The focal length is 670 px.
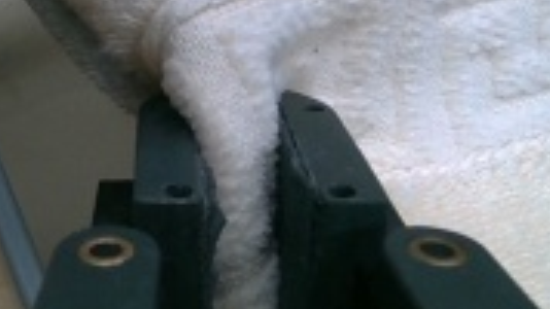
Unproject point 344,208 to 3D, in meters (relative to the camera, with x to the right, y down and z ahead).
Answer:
(0.007, 0.006, 0.079)

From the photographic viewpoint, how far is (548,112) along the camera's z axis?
0.131 meters

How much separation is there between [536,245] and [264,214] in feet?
0.164

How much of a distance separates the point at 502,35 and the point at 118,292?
93 mm

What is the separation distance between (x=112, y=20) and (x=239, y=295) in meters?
0.043

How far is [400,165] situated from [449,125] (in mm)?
13

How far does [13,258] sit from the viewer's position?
0.088m

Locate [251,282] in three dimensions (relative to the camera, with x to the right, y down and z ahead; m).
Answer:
(-0.003, 0.017, 0.093)

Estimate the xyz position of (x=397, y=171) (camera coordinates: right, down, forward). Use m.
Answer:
(0.020, 0.003, 0.119)

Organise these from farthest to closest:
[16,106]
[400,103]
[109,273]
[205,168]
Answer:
[16,106] > [400,103] > [205,168] > [109,273]

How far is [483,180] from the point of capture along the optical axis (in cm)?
12.4

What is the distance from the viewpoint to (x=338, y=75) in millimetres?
116

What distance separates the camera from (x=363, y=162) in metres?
0.087

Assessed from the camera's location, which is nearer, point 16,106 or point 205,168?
point 205,168

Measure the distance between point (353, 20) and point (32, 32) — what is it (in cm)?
15.7

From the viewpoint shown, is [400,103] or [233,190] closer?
[233,190]

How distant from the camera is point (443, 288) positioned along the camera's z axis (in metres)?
0.069

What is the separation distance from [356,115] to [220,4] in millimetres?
34

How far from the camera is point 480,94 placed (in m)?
0.128

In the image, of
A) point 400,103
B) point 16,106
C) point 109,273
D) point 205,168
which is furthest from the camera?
point 16,106

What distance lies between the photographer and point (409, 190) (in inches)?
4.66

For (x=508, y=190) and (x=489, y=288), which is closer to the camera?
(x=489, y=288)

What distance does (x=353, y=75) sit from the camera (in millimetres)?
117
